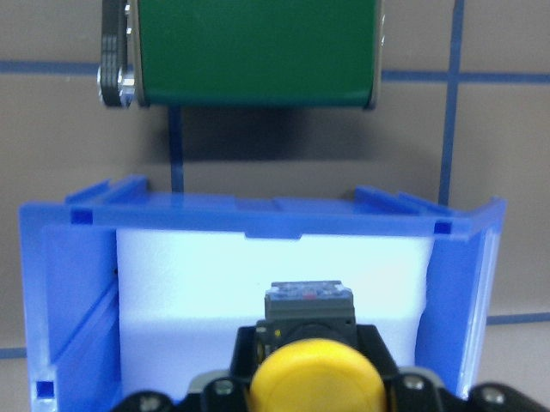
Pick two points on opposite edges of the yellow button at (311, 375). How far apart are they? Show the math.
Real size ≈ 3.8 cm
Edges: (253, 375), (379, 375)
Size in pixels = 379 - 253 = 126 px
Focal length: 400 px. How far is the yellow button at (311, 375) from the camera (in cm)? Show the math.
Distance from the camera = focal length · real size / size in pixels = 400 · 3.8 / 126 = 12.1 cm
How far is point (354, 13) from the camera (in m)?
0.257
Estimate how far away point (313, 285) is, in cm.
18.1
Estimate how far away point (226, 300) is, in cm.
32.8
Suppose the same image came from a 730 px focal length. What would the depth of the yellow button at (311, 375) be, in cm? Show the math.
Distance from the camera = focal length · real size / size in pixels = 730 · 3.8 / 126 = 22.0 cm
